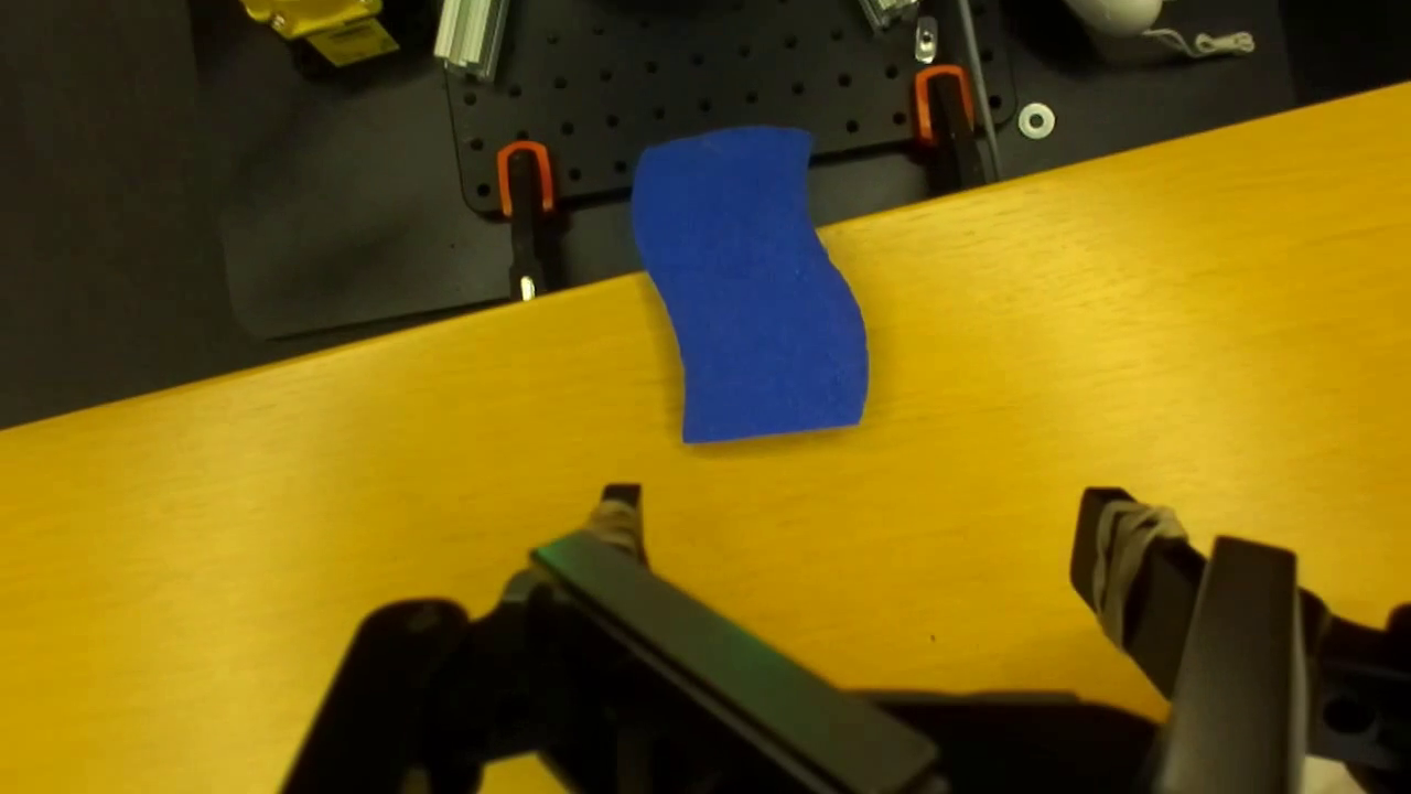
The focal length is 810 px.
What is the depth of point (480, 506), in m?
0.32
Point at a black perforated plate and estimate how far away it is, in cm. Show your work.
Location: (624, 78)
Endpoints: (452, 114), (911, 51)
Span in the image = √((911 - 452)² + (114 - 51)²) = 463 px
True span ≈ 25.6 cm
Depth = focal length · true span / span in the image = 810 · 25.6 / 463 = 44.8 cm
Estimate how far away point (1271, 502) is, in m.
0.30
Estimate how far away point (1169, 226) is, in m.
0.30
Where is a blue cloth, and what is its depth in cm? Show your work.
Location: (762, 307)
Endpoints: (714, 132), (785, 433)
Span in the image = √((785 - 714)² + (433 - 132)²) = 309 px
True span ≈ 11.4 cm
Depth = focal length · true span / span in the image = 810 · 11.4 / 309 = 29.9 cm
